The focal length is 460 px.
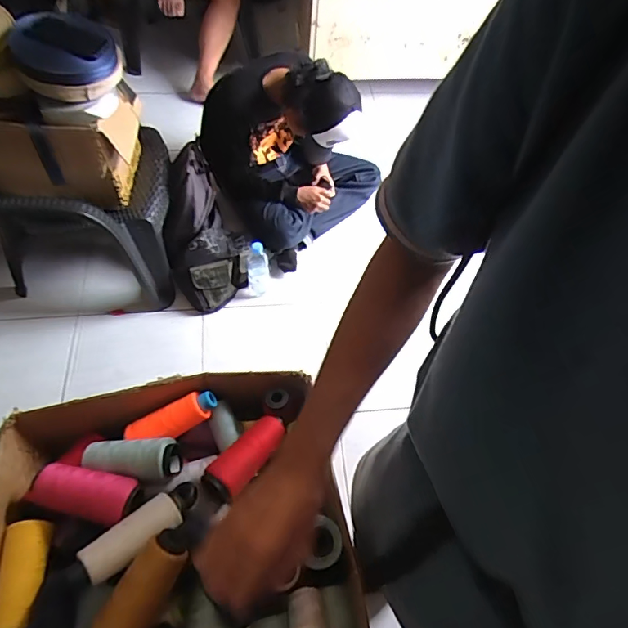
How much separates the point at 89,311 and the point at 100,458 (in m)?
1.068

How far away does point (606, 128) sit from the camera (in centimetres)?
17.6

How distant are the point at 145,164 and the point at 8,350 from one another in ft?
2.174

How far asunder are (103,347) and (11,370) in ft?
0.796

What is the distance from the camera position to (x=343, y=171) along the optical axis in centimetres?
170.6

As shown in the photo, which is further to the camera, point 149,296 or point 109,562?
point 149,296

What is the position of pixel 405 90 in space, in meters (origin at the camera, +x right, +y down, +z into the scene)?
(0.425, -1.034, 2.133)

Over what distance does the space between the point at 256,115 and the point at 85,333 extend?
864 mm

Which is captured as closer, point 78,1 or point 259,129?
point 259,129

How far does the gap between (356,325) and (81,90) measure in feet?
3.113

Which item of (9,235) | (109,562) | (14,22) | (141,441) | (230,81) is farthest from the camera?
(230,81)

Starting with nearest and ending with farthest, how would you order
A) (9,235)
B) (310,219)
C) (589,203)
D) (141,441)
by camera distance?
1. (589,203)
2. (141,441)
3. (9,235)
4. (310,219)

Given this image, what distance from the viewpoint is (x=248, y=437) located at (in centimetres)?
54.1

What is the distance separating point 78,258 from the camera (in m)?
1.411

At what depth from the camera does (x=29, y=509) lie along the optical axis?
0.515 meters

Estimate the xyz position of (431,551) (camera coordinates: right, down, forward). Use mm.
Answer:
(87, 177, 343)

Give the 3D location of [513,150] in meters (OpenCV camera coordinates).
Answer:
(0.095, -0.078, 0.219)

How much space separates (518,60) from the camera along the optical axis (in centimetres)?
20.3

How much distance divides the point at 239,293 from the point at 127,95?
651 millimetres

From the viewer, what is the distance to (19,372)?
1306 millimetres

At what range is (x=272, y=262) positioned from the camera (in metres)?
1.599

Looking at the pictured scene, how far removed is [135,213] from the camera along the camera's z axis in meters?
1.286

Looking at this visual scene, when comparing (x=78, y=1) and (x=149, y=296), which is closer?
(x=149, y=296)
